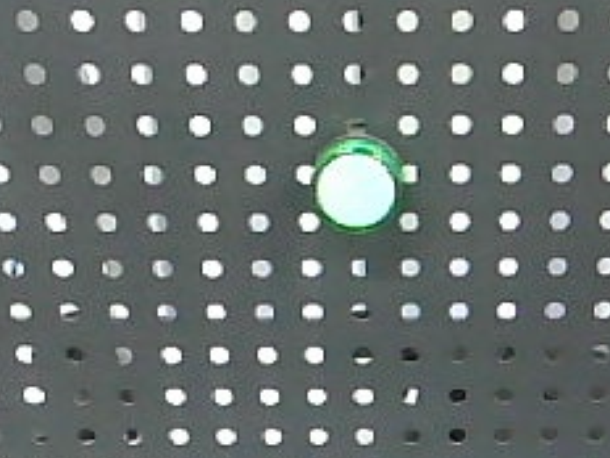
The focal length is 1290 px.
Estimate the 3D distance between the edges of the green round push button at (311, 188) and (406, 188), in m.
0.030
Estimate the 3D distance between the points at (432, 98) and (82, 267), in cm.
12.3
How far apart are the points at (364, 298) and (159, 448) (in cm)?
9.1
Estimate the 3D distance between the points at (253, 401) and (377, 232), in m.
0.073
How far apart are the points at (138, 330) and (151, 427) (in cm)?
3.7
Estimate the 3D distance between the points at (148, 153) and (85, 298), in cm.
5.5
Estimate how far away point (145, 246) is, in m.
0.408
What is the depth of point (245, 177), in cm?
40.1
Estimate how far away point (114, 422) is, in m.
0.438
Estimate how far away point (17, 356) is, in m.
0.428
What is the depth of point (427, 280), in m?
0.416
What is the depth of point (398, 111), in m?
0.391
